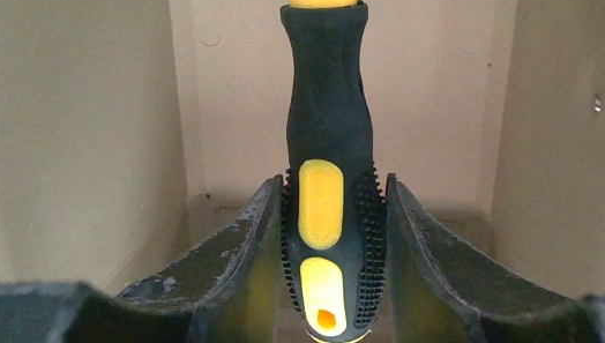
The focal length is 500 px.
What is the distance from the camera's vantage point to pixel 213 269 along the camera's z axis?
0.278 ft

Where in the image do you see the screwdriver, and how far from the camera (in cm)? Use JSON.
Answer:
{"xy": [326, 119], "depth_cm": 12.0}

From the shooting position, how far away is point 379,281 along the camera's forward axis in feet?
0.459

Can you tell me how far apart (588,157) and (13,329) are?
0.566 feet

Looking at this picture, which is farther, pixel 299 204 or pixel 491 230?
pixel 491 230

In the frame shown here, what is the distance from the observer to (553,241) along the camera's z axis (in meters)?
0.197

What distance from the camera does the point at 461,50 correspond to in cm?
27.0

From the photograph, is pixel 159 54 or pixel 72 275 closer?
pixel 72 275

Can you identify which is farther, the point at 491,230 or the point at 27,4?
the point at 491,230

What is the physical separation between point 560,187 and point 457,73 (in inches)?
4.23

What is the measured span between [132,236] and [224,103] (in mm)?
94

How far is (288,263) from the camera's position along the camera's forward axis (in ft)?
0.460

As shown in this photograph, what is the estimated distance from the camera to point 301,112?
0.122 metres

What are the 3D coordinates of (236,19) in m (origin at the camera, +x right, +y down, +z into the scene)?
(-0.038, -0.088, 0.285)

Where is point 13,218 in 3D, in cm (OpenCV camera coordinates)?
(-10.1, 1.6, 18.4)

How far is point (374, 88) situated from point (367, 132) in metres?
0.169

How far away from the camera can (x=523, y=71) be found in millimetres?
238

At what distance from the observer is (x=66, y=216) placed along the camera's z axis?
0.213m
